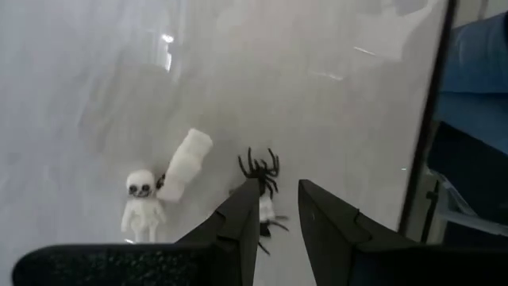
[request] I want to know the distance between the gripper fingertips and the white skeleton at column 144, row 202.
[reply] The distance from the fingertips to the white skeleton at column 144, row 202 is 6.0 cm.
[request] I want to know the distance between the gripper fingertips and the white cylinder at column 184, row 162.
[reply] The distance from the fingertips to the white cylinder at column 184, row 162 is 4.4 cm.
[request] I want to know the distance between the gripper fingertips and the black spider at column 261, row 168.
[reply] The distance from the fingertips to the black spider at column 261, row 168 is 3.3 cm.
